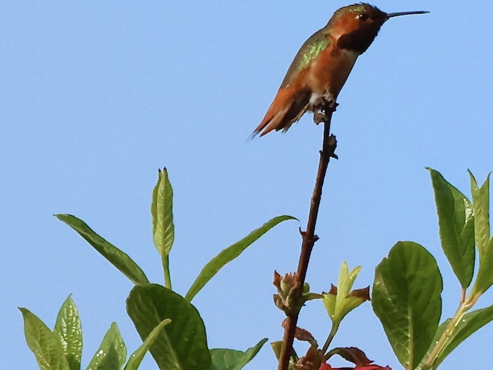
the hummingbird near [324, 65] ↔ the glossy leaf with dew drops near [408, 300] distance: 12.5cm
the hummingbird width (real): 2.4cm
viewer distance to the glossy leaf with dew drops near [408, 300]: 54.4cm
